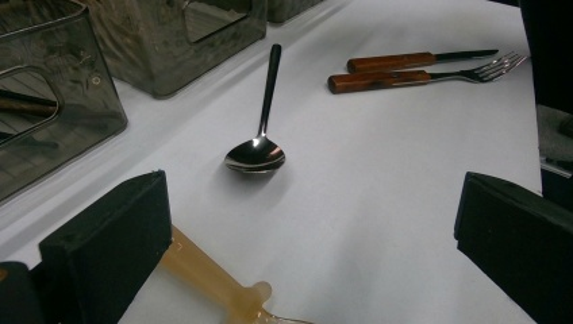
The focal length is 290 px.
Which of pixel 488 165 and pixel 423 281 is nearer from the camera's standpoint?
pixel 423 281

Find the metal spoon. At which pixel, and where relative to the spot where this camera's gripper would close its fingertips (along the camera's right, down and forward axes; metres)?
[261, 135], offset (-0.027, -0.026, 0.092)

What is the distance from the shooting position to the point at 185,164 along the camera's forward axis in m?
0.18

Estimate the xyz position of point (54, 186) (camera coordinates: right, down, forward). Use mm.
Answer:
(-132, 14, 165)

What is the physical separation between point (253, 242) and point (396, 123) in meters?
0.15

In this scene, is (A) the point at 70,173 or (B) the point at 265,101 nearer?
(A) the point at 70,173

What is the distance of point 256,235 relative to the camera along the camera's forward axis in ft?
0.51

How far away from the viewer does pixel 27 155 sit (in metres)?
0.15

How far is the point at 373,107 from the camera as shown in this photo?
0.24 metres

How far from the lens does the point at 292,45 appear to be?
1.000ft

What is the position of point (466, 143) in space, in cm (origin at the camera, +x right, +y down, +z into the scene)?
(13.6, -1.4, 22.1)

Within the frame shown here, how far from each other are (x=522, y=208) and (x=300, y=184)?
123mm

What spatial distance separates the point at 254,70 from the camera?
10.38 inches

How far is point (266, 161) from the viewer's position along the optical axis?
0.559ft

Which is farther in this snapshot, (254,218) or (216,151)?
(216,151)

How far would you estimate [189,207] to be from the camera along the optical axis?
0.537 ft

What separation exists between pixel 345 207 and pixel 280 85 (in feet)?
0.42

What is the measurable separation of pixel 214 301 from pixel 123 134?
0.430ft
